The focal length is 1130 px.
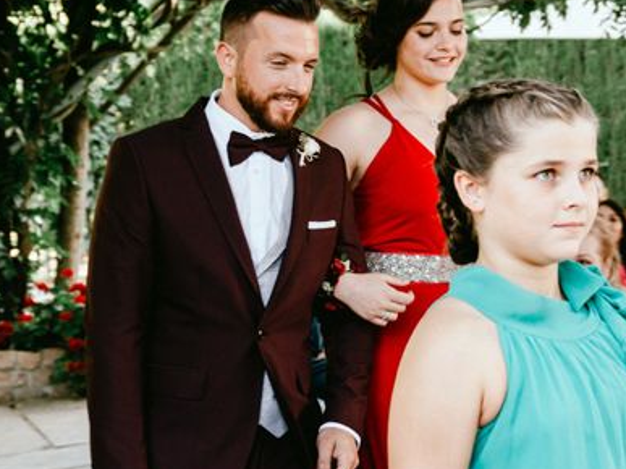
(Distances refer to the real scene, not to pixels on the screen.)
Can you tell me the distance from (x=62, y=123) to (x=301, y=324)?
5.75 m

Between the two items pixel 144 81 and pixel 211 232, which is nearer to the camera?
pixel 211 232

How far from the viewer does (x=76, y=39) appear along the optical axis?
7656mm

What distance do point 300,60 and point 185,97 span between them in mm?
9565

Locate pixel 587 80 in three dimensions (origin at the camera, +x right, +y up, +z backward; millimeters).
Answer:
(3379, 1897, -13679)

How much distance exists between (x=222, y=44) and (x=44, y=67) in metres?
5.28

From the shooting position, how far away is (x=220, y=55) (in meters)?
2.54

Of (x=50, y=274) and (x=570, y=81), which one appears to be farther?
(x=570, y=81)

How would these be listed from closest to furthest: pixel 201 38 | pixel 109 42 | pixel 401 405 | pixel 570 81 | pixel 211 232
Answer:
pixel 401 405, pixel 211 232, pixel 109 42, pixel 201 38, pixel 570 81

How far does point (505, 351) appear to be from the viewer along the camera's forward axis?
1.58 meters

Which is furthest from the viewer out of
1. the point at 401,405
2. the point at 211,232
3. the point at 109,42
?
the point at 109,42

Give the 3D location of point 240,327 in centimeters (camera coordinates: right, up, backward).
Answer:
(-15, -19, -240)

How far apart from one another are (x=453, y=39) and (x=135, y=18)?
5.12 metres

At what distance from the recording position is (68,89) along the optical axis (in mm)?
7718

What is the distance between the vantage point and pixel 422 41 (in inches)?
119

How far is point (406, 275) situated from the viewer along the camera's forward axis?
2935mm

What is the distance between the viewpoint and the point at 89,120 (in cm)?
809

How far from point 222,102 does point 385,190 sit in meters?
0.58

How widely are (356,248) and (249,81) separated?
0.49 m

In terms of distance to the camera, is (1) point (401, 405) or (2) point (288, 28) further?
(2) point (288, 28)

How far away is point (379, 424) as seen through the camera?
2.91 m

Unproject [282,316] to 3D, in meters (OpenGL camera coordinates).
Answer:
(-0.07, -0.18, -2.45)

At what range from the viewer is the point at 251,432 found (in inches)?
95.4
